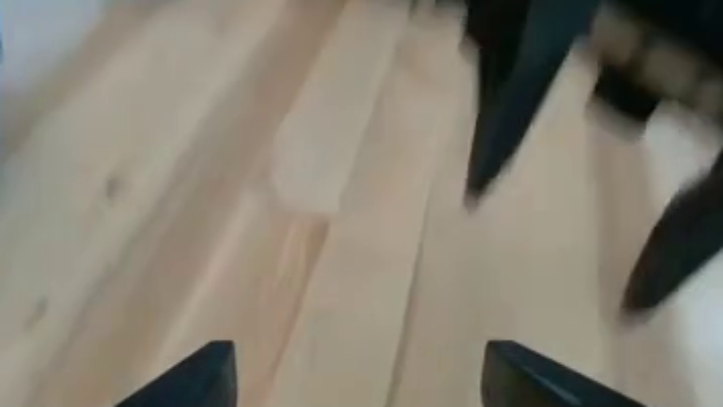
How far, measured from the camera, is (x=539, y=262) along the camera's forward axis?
33.5cm

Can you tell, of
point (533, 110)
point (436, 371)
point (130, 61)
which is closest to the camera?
point (533, 110)

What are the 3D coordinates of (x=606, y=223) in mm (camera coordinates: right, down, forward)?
(134, 12, 374)

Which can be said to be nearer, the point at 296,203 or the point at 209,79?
the point at 296,203

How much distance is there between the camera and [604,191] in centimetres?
39.8

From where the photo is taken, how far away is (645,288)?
0.183m

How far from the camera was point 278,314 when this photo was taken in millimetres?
268

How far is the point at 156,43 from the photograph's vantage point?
0.398 meters

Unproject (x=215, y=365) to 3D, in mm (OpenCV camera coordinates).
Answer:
(-21, 23, 91)

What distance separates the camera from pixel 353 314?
0.279m

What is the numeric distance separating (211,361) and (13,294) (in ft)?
0.620

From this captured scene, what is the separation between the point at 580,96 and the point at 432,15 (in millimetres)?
127

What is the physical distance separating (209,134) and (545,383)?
28.5 cm

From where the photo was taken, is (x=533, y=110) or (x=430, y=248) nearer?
(x=533, y=110)

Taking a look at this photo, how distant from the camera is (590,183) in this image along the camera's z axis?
40.0 cm

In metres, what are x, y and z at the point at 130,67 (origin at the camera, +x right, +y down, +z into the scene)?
(-0.132, -0.077, 0.372)

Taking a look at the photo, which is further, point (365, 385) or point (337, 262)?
point (337, 262)

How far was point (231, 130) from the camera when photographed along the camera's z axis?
13.85 inches

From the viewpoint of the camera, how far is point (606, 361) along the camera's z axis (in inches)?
11.67

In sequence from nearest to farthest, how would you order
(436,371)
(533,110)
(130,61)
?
1. (533,110)
2. (436,371)
3. (130,61)

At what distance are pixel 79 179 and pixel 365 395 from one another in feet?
0.542

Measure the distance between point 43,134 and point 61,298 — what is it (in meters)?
0.105

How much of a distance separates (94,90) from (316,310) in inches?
7.12
